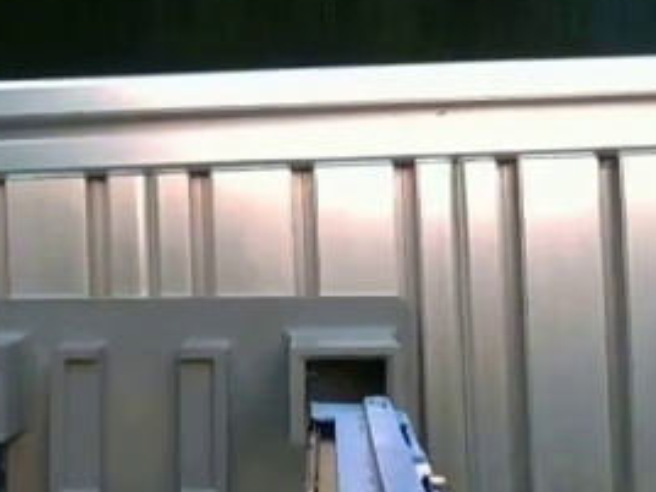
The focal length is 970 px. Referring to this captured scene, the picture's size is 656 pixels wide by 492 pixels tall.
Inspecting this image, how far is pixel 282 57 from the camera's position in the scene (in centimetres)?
117.4

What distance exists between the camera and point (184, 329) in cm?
36.1

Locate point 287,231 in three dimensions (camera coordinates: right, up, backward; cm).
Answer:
(-1.5, 0.6, -37.2)

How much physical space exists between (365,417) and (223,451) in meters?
0.130

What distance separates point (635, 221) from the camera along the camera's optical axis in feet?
1.238

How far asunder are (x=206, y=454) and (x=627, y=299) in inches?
6.73

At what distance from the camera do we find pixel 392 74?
0.373 metres

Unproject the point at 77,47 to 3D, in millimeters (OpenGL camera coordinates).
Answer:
(-307, 243, -1175)

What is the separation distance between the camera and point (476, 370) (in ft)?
1.234

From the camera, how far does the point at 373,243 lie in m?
0.374

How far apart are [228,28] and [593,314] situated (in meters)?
0.878

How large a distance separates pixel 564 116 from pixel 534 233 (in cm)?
4.7

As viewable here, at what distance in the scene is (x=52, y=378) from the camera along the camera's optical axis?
1.157 feet

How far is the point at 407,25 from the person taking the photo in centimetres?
117.5

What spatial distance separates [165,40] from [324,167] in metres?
0.855

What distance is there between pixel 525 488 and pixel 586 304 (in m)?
0.074

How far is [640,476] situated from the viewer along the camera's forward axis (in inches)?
14.89

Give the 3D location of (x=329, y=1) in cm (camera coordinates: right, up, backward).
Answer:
(0.1, 29.9, -117.4)
